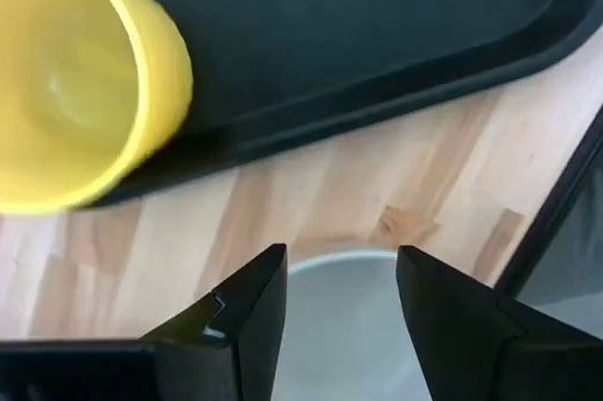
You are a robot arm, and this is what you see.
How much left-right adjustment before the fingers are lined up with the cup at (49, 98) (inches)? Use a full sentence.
The off-center distance of the cup at (49, 98) from the gripper centerline is 6 in to the left.

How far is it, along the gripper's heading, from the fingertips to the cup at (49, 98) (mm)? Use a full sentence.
Only counting the approach direction, the cup at (49, 98) is forward of the fingertip plane by 102 mm.

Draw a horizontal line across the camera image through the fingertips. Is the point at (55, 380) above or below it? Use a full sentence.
In the camera image, the point at (55, 380) is below the fingertips.

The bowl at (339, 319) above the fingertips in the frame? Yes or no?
No.

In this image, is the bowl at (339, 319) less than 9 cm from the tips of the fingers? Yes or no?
no

